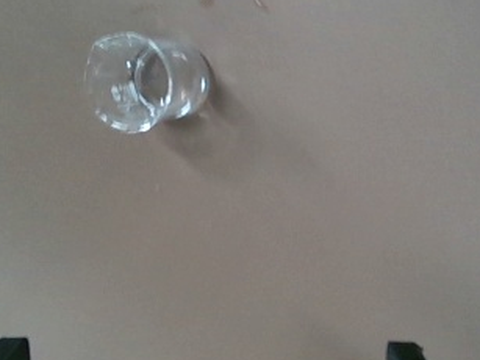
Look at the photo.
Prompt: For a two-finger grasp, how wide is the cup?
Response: approximately 2.2 inches

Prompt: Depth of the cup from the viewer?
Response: approximately 14.0 inches

